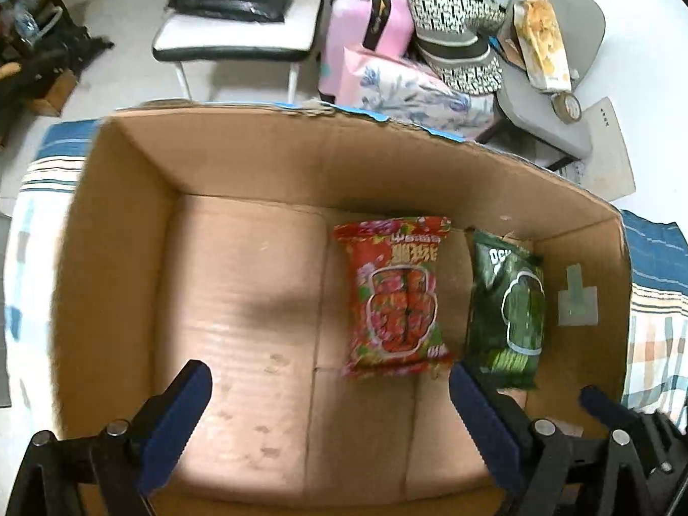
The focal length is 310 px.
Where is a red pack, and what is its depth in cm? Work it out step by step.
Location: (394, 299)
Edge pixels: (391, 218), (395, 372)
Apparent size = sqrt((395 - 391)^2 + (372 - 218)^2) = 154 px
Physical size ≈ 10.1 cm
Depth = focal length * physical size / apparent size = 310 * 10.1 / 154 = 20.3 cm
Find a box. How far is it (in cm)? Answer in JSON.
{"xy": [124, 244], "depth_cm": 14.8}
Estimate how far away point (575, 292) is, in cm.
19.4
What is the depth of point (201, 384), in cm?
10.1
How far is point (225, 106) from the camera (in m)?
0.12
